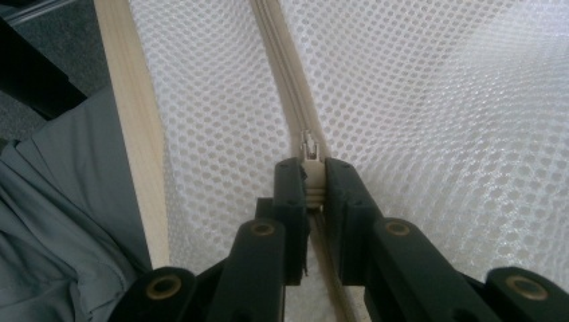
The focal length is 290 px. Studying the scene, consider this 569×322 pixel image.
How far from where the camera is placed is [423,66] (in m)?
0.14

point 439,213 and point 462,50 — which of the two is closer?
point 439,213

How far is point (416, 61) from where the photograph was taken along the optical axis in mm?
144

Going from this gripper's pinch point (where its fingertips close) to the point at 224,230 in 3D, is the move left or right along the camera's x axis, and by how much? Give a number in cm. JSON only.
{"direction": "left", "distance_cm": 2.9}

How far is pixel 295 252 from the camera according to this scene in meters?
0.07

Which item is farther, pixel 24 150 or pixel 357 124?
pixel 24 150

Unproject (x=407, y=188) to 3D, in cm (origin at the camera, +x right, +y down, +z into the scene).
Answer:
(5.0, 1.1, 11.8)

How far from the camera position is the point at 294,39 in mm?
126

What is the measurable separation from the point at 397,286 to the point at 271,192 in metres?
0.06

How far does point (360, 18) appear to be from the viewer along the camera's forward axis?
15.1cm

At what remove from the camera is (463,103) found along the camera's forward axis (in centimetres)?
13.0

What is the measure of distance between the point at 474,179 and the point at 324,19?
101 millimetres

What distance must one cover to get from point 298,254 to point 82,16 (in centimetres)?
112.0

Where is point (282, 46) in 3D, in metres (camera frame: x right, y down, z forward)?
(0.000, -0.050, 0.125)

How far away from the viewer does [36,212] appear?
0.699 feet

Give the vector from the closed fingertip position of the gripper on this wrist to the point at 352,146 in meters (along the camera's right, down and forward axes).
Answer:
(0.020, -0.014, 0.010)

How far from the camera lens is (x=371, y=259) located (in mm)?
72

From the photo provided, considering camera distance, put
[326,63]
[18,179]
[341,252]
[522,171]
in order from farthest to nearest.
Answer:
[18,179] → [326,63] → [522,171] → [341,252]

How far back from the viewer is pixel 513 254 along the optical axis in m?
0.10

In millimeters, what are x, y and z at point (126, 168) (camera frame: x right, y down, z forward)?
(-123, 5, 228)

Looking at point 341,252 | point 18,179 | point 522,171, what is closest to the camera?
point 341,252

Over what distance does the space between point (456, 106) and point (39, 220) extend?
0.28 metres

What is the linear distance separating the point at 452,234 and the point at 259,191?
0.250ft

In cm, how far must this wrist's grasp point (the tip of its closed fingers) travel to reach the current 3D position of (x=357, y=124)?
4.4

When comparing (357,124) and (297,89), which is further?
(357,124)

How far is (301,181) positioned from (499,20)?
0.459 ft

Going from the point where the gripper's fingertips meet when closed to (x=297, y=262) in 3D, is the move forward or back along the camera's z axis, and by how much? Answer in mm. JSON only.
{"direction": "back", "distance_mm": 37}
